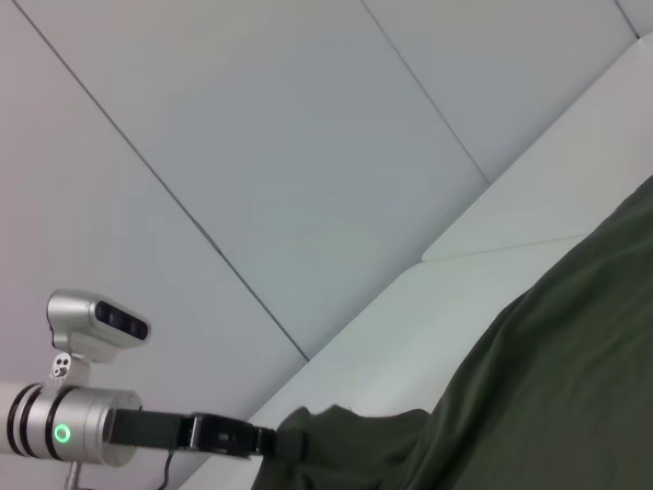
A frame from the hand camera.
Measured from the camera, the spot at column 559, row 235 is 66.1 centimetres away.
The vector from the pale wall seen at column 247, row 117 to the spot at column 476, row 384 has a length of 51.0 centimetres.
Taking depth into account, the spot at column 622, row 60 and the spot at column 364, row 262 are 55.4 centimetres apart.
